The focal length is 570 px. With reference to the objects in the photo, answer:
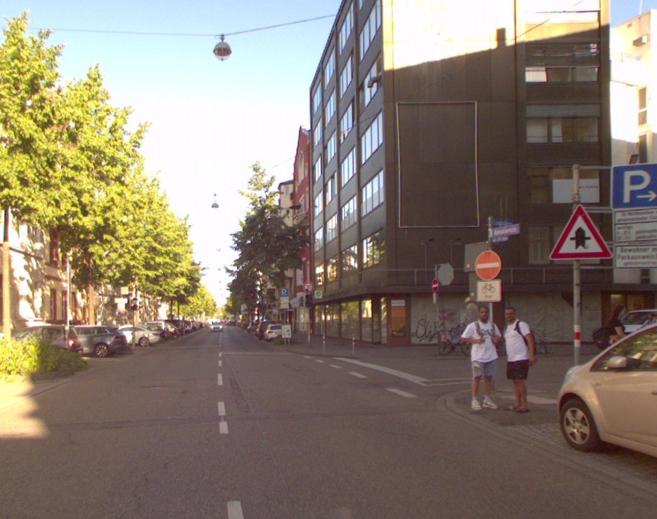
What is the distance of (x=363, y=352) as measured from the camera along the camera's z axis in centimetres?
2641

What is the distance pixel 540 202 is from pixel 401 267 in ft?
25.7

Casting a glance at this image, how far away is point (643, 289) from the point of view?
34.5 metres

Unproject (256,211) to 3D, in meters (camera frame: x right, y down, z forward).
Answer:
(-5.10, -3.15, 38.62)

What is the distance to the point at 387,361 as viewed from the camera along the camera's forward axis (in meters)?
21.1

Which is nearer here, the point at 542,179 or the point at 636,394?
the point at 636,394

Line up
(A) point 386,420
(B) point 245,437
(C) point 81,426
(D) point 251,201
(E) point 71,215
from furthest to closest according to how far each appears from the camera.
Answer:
(D) point 251,201 > (E) point 71,215 > (A) point 386,420 > (C) point 81,426 > (B) point 245,437

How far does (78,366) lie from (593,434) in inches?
582

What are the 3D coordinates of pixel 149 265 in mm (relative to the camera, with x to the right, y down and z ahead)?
(-14140, 433, 43047)

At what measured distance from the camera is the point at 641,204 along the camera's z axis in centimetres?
890

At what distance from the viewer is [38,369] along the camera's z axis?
1463cm

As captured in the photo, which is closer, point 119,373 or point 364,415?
point 364,415

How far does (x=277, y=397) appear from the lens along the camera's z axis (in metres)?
11.0

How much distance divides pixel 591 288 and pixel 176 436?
29282mm

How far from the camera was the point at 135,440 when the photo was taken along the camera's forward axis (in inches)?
268

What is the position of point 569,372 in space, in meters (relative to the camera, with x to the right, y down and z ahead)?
(2.85, 1.40, 7.64)

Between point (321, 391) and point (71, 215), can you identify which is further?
point (71, 215)

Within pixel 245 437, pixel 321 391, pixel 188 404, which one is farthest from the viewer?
pixel 321 391

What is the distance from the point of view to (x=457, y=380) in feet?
48.4

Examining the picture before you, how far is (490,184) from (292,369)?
18247 millimetres

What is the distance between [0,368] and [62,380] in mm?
1975

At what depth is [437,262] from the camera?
30985 millimetres

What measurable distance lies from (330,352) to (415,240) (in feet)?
26.2
